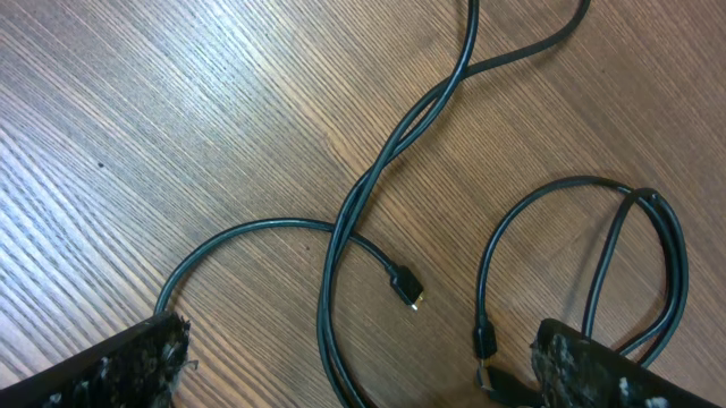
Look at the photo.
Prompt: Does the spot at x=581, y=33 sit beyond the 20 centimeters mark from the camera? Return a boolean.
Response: True

